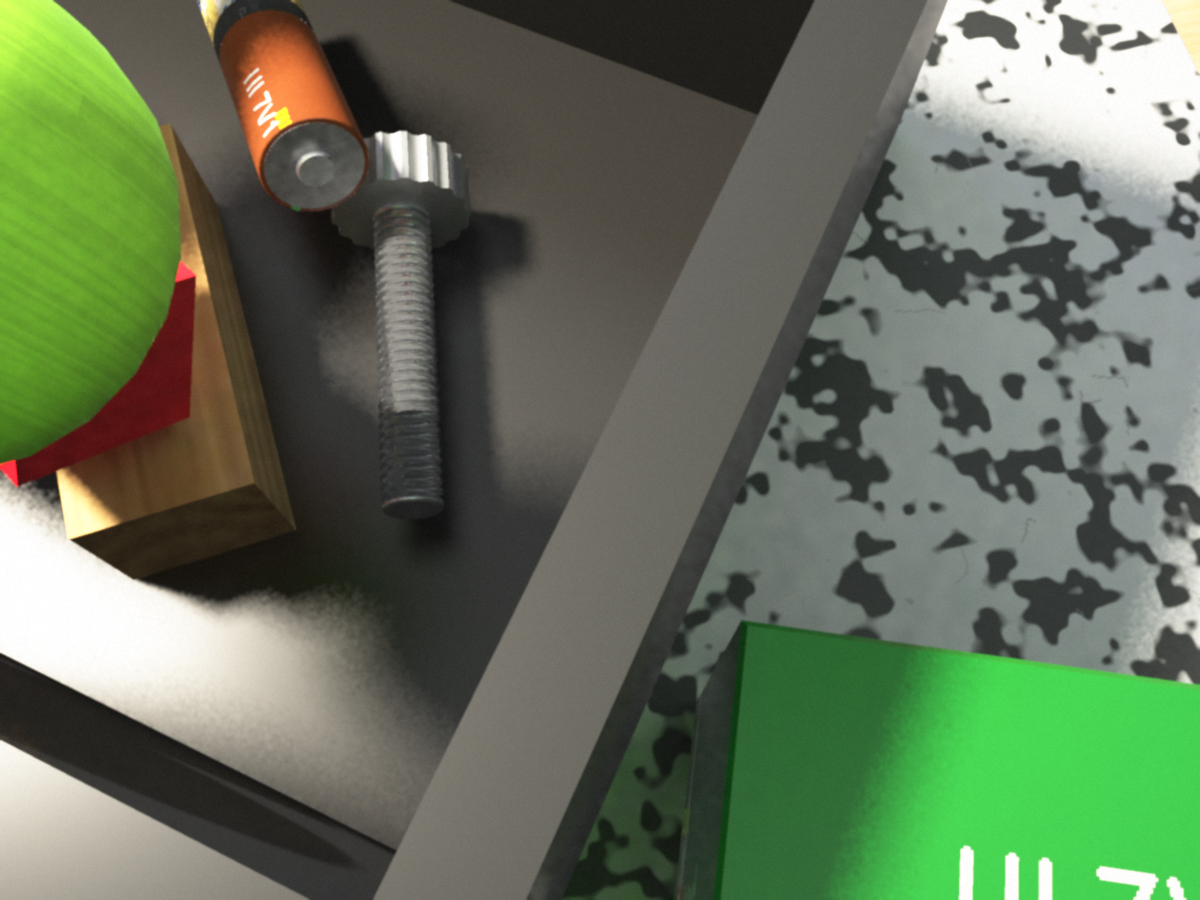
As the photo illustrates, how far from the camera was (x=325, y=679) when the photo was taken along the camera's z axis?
21.5 cm

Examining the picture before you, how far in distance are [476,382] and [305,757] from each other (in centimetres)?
8.2

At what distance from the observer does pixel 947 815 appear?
0.14 metres

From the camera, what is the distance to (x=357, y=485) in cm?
22.9

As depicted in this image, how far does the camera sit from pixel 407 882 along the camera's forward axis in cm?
9.3

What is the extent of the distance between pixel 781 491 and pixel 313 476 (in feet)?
0.32

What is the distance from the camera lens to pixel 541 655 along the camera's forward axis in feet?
0.33

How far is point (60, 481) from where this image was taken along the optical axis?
0.20 meters

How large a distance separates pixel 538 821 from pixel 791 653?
5.8 cm

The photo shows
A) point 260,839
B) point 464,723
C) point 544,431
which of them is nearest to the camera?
point 464,723

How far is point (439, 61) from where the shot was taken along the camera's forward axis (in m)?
0.27

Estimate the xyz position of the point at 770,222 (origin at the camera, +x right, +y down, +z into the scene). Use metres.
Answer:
(0.018, -0.023, 0.115)

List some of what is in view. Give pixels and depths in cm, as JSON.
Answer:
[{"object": "bolt", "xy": [403, 225], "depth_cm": 22.8}]

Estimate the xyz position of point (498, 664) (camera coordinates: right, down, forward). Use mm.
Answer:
(-9, 19, 99)

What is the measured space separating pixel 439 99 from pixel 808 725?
180 millimetres

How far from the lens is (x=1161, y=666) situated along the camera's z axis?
0.22 meters

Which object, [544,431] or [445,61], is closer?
[544,431]
